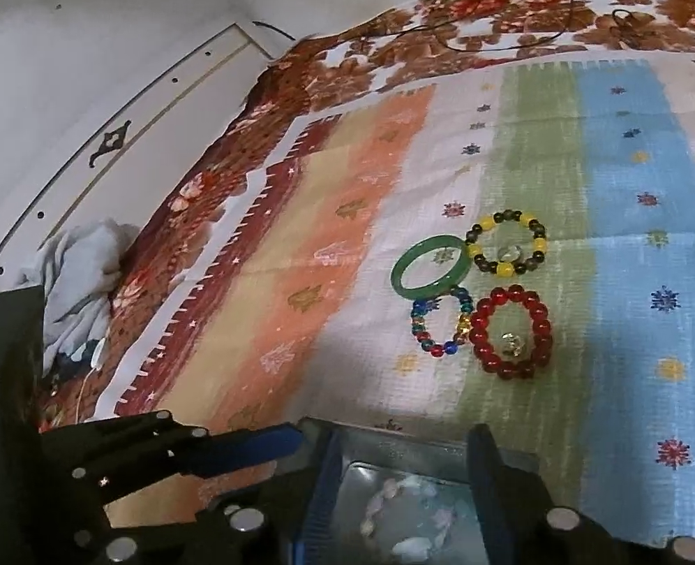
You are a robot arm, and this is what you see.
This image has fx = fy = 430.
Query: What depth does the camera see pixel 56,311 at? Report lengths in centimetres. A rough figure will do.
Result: 59 centimetres
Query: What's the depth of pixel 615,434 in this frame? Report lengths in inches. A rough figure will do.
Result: 8 inches
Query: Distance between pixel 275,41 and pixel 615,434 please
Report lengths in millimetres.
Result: 1370 millimetres
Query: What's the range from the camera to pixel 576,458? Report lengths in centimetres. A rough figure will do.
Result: 21 centimetres
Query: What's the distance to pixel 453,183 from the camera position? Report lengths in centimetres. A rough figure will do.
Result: 45 centimetres
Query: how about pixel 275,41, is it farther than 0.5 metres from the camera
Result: yes
